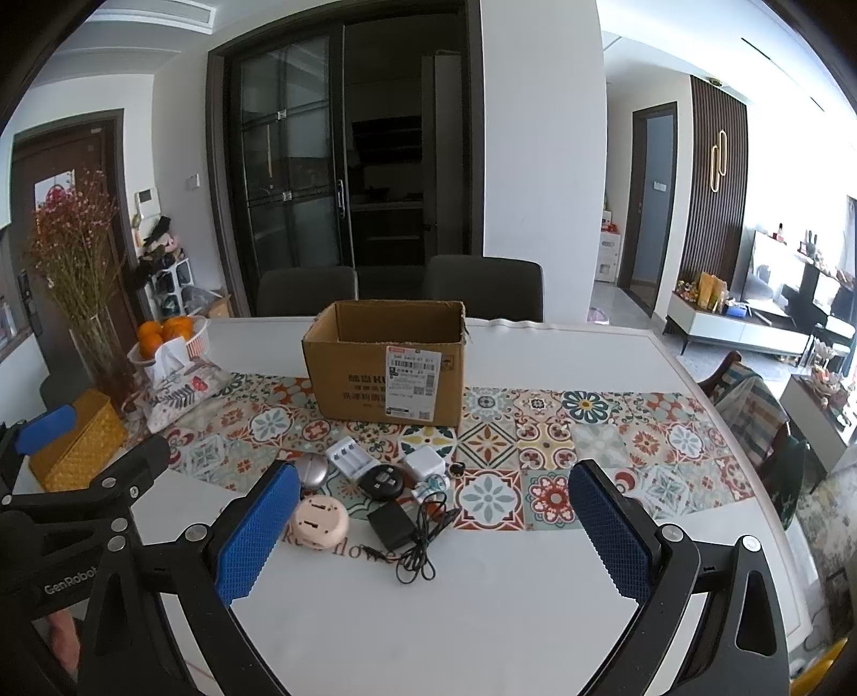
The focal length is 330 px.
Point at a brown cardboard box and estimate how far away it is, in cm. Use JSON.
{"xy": [346, 344], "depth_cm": 44.6}
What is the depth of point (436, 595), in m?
0.296
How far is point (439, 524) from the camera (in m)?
0.352
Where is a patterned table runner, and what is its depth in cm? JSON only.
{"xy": [659, 445], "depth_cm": 45.4}
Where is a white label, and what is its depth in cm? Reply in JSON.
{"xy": [412, 370], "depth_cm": 45.9}
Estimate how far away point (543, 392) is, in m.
0.592
